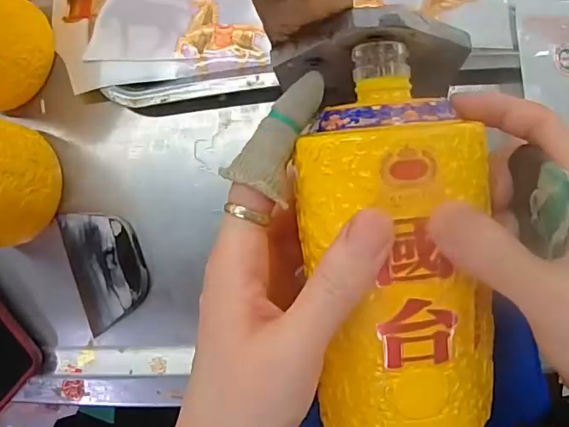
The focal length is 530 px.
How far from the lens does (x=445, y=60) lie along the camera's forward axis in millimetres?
324

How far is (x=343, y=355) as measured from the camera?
22.0 cm

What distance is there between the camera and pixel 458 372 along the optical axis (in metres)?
0.206

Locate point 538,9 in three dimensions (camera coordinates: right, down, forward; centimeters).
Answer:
(16.6, -13.8, 30.3)

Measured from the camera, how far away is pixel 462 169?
198 mm

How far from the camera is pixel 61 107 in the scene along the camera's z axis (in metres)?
0.362

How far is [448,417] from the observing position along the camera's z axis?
0.687ft

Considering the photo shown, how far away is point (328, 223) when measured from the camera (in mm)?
206

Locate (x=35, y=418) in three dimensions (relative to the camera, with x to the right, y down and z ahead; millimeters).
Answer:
(-356, 284, 642)

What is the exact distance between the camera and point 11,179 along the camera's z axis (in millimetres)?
295

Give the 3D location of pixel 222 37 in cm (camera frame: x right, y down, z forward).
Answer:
(-4.4, -12.0, 34.5)

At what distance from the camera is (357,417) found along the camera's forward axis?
0.220 m
